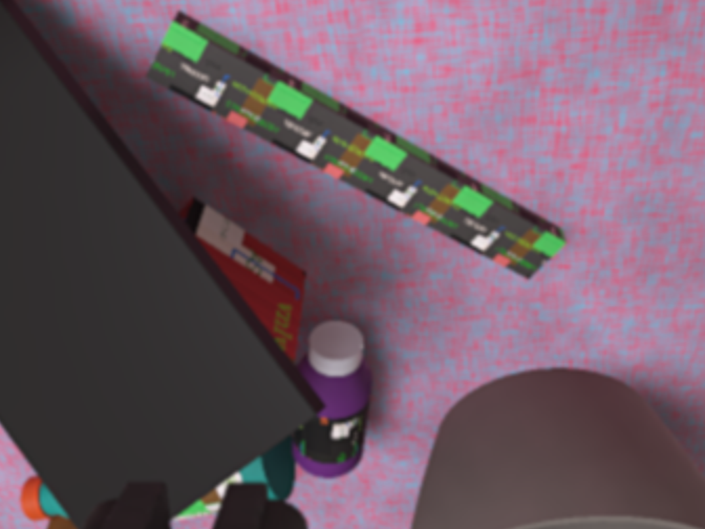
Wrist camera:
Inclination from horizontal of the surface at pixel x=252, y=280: 90 degrees
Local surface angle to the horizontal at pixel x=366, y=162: 0 degrees
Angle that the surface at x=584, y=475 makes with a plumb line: 9 degrees
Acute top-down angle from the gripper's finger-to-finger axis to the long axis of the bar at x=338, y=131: 33 degrees
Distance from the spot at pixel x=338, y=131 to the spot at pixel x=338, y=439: 19 cm
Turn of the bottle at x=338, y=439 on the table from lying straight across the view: 86 degrees
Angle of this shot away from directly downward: 41 degrees
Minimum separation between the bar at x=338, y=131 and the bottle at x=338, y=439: 8 cm
